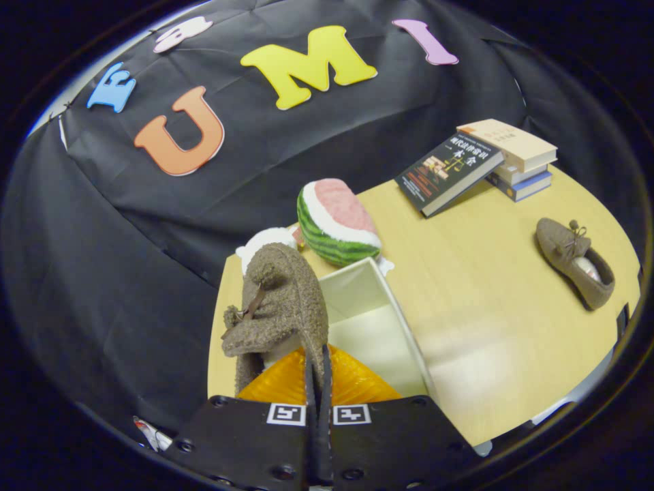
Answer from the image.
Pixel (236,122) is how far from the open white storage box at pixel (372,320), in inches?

~27.8 in

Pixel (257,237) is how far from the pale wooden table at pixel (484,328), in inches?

~20.5 in

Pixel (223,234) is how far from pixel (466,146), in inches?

~34.7 in

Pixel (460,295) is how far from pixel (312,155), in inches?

~23.8 in

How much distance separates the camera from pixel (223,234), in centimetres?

~79.7 cm

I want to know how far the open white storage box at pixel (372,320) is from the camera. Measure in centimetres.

~35.5 cm

